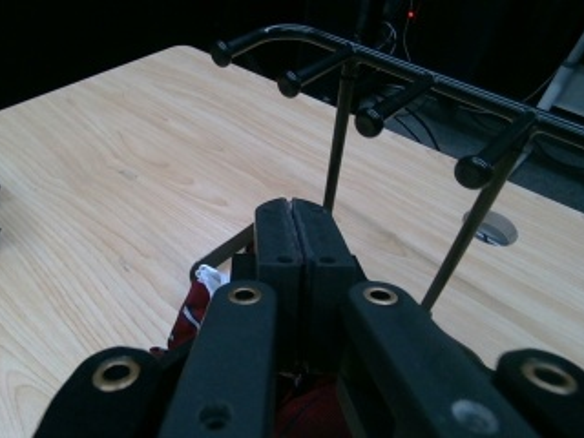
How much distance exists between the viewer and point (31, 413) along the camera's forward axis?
0.783 ft

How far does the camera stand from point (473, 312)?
32.4cm

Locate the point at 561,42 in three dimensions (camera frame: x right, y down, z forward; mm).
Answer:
(962, -633, 1508)

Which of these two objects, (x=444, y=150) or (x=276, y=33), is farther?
(x=444, y=150)

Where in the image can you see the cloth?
[187, 318]

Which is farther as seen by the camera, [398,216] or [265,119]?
[265,119]

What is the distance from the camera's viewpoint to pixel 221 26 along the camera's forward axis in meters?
1.443

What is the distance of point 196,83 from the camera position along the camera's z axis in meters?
0.564

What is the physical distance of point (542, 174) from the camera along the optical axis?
1.531 meters

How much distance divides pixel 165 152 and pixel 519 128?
36.8 centimetres

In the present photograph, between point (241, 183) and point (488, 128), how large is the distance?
1626 mm

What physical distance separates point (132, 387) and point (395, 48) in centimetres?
194.1

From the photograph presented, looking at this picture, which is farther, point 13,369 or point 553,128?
point 13,369

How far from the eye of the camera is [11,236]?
1.114 feet

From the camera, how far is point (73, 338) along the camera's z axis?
27.7 cm

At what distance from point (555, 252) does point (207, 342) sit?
40.5 cm

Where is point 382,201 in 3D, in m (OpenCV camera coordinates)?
(0.090, -0.017, 0.409)

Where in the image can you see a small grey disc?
(488, 227)

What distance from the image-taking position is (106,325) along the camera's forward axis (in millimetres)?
286
